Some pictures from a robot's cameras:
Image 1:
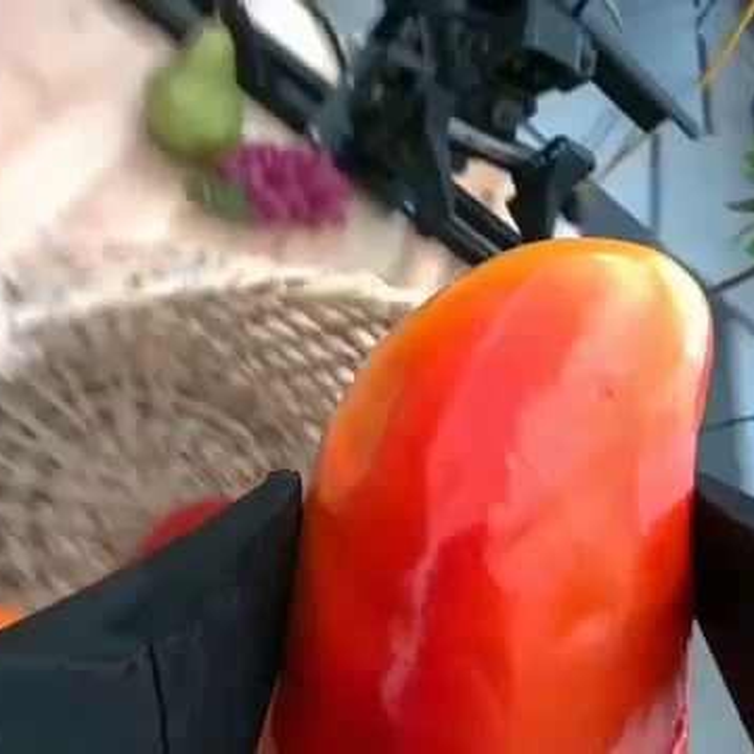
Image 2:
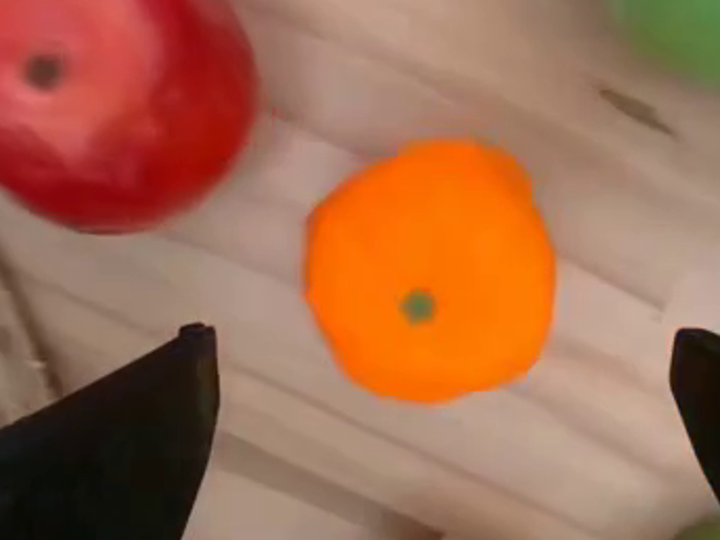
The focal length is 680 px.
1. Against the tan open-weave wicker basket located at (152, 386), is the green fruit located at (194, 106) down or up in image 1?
up
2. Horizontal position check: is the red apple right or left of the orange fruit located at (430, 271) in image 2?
left
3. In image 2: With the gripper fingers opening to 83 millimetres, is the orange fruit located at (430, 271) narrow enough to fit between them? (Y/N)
Y
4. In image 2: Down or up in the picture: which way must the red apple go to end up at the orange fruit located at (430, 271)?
down
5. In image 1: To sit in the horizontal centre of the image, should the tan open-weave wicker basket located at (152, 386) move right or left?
right
